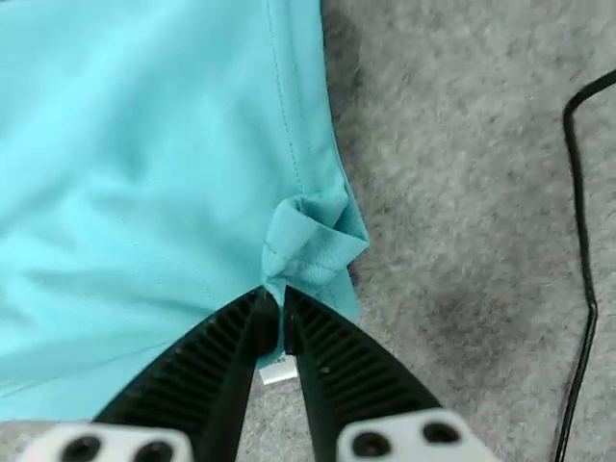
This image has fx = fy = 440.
Operator: Give me the depth of the teal shirt at column 145, row 144.
Robot: 17.7 cm
Operator: How far does pixel column 248, row 46 lie from the point of view of this shot?
Robot: 17.2 cm
Operator: Between pixel column 369, row 100 and pixel column 394, row 380, what's closest to the camera?
Robot: pixel column 394, row 380
Operator: Depth order question: does pixel column 469, row 434 come after pixel column 416, row 184 going away from the camera? Yes or no?
Robot: no
Operator: Report the depth value at pixel column 603, row 51.
Robot: 20.1 cm
